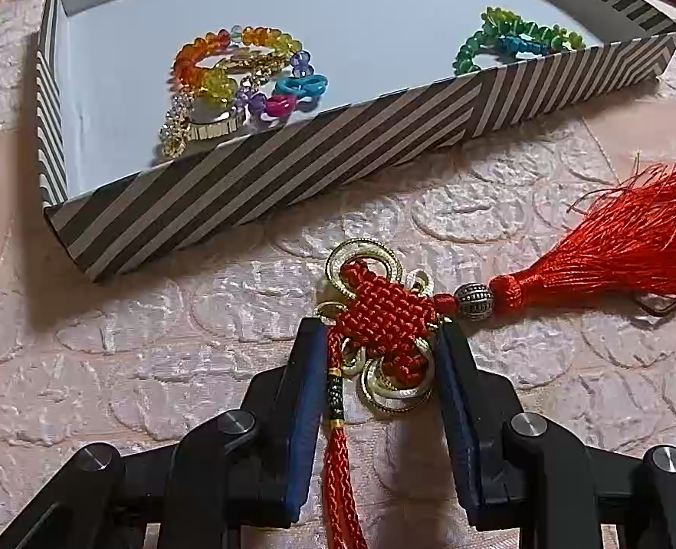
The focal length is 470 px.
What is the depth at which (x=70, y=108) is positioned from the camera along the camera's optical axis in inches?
7.20

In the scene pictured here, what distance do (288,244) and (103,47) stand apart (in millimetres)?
170

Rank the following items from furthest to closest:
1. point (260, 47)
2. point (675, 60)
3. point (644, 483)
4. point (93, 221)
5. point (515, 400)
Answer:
point (675, 60) > point (260, 47) > point (93, 221) > point (515, 400) > point (644, 483)

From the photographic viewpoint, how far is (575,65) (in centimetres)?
16.9

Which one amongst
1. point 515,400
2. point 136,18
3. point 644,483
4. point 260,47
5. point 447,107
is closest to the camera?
point 644,483

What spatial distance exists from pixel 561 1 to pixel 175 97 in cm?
27.0

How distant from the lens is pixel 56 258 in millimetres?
143

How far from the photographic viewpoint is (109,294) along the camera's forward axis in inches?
5.39

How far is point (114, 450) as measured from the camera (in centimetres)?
7.4

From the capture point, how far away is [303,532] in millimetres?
104

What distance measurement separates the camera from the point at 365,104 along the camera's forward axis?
0.437 ft

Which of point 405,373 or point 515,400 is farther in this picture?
point 405,373

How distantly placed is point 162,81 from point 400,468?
0.19 meters

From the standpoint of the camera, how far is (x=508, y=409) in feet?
0.28

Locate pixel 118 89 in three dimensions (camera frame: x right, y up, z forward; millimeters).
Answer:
(-104, 83, 191)

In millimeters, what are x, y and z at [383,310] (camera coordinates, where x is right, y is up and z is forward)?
(13, -10, 131)

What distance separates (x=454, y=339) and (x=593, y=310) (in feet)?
0.21

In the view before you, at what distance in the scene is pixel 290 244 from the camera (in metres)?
0.15

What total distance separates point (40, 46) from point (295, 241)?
0.14 meters

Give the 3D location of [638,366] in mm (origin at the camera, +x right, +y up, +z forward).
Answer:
(95, -32, 128)

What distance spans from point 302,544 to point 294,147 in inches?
4.25

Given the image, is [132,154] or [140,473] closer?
[140,473]

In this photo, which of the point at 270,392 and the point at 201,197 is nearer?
the point at 270,392
